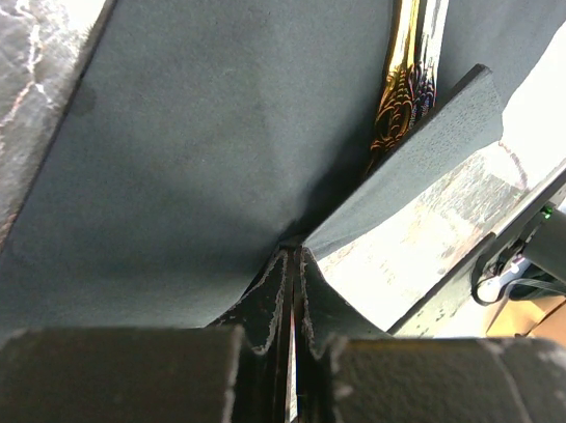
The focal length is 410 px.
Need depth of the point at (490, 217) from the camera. ~13.2 in
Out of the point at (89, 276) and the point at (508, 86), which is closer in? the point at (89, 276)
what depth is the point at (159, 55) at ~3.1 in
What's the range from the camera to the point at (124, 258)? ~4.0 in
